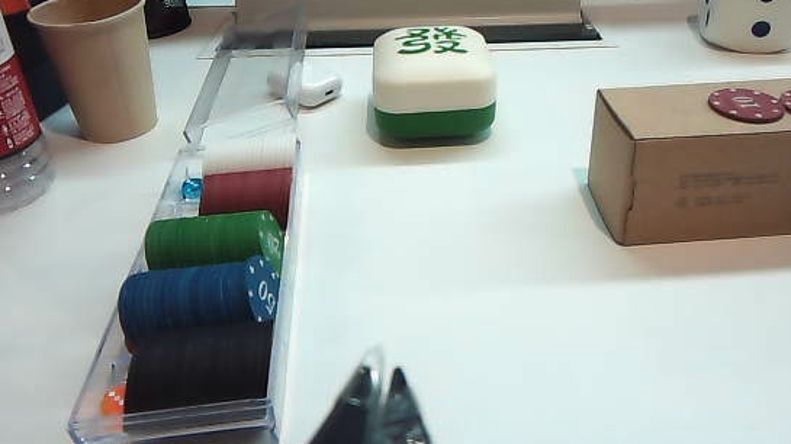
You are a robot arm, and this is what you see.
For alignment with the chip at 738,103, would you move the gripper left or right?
Right

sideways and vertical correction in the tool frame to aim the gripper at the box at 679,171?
0.133 m to the right, 0.109 m down

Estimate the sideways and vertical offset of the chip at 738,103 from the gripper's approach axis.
0.171 m to the right, 0.085 m down

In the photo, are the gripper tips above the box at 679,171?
No

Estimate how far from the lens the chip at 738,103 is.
About 0.367 m

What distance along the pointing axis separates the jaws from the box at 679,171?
About 0.232 m

